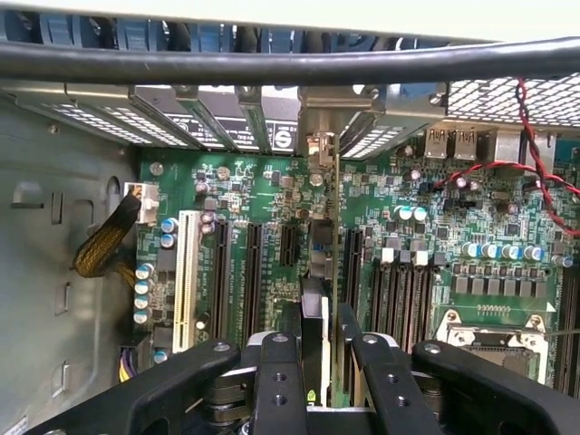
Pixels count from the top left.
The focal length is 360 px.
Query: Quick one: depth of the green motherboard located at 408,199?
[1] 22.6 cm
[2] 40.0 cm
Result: 1
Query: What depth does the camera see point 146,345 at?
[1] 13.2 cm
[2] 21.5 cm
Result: 2
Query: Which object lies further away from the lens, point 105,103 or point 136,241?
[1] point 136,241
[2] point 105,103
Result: 1
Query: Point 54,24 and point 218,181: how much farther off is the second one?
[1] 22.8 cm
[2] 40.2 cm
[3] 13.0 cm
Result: 3
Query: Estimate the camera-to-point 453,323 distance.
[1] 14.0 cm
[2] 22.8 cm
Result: 2
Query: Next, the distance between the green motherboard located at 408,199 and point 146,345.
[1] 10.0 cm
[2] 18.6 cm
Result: 2
